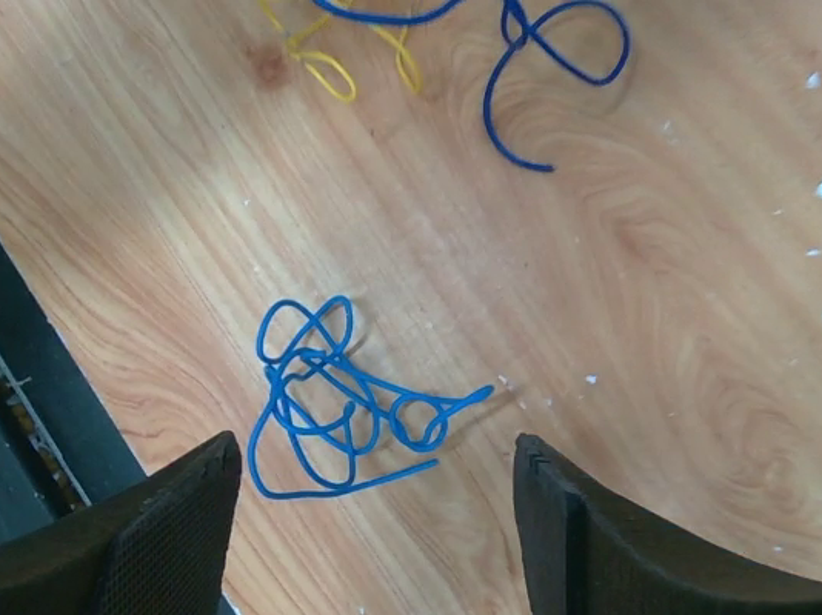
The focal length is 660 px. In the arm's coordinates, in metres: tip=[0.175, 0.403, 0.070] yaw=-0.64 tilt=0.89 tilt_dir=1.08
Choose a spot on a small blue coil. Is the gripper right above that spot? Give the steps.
Small blue coil: at (304, 362)
Where the gripper would land: (421, 430)
Offset right in the image ≈ -0.038 m
Offset up in the image ≈ 0.021 m
Image right, in the arm's axes = (cos(yaw), sin(yaw)) = (cos(-0.64), sin(-0.64)) = (0.802, -0.597)
Image up, in the arm's axes = (-sin(yaw), cos(yaw)) = (0.597, 0.802)
Move = offset right * image right + offset up * image up = -0.038 * (0.802, -0.597) + 0.021 * (0.597, 0.802) = (-0.018, 0.040) m
Goal = tip + move = (0.175, 0.403) + (-0.018, 0.040) = (0.157, 0.443) m
Length of the move = sqrt((-0.018)^2 + 0.040^2) = 0.044 m
Lined up (within 0.02 m)? 0.044 >= 0.02, so no
